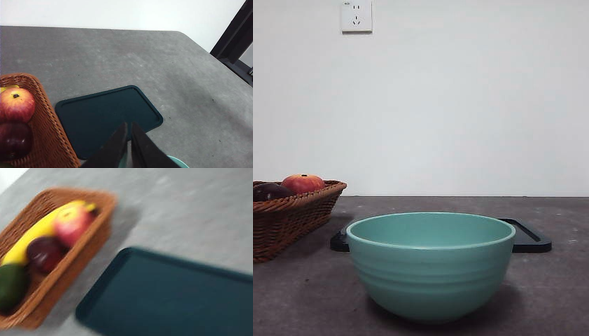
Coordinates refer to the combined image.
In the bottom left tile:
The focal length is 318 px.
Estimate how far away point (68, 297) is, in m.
0.520
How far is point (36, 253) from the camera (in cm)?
51.7
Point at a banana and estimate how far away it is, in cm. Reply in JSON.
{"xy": [40, 233], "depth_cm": 56.2}
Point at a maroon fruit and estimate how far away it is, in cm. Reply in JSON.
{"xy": [44, 253], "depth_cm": 51.4}
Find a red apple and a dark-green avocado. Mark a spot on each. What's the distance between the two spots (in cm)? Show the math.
Red apple: at (71, 226), depth: about 51.8 cm
Dark-green avocado: at (7, 286), depth: about 50.9 cm
Offset across the image: about 14.0 cm
Depth offset = 51.8 - 50.9 = 0.9 cm
Distance = sqrt(offset across the image^2 + depth offset^2) = sqrt(14.0^2 + 0.9^2) = 14.0 cm
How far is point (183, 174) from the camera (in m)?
0.622
